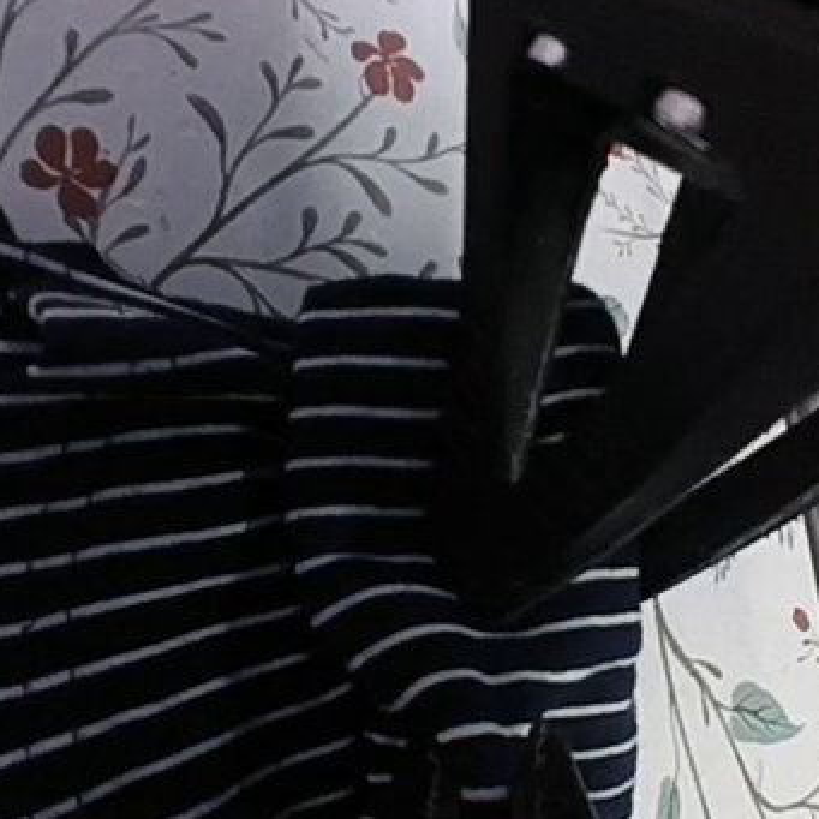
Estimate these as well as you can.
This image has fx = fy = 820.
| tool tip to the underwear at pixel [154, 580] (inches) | 2 |
